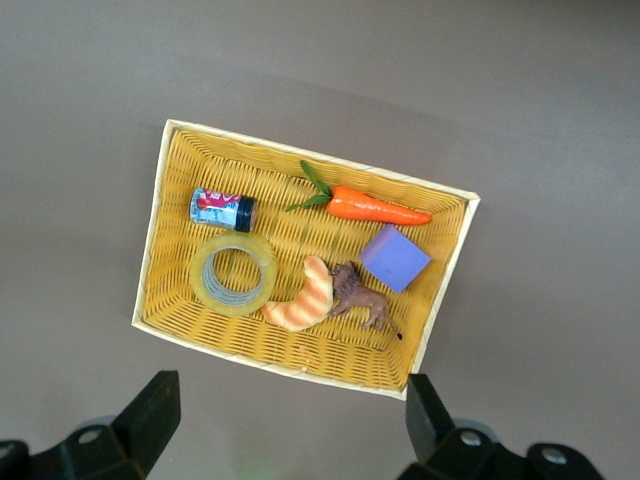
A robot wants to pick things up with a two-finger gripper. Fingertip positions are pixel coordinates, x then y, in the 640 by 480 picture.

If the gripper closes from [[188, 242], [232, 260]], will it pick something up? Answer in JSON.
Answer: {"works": true}

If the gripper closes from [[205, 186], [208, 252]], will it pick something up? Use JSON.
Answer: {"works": false, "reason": "finger_hits_object"}

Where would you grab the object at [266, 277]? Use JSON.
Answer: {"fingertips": [[197, 240], [229, 256]]}

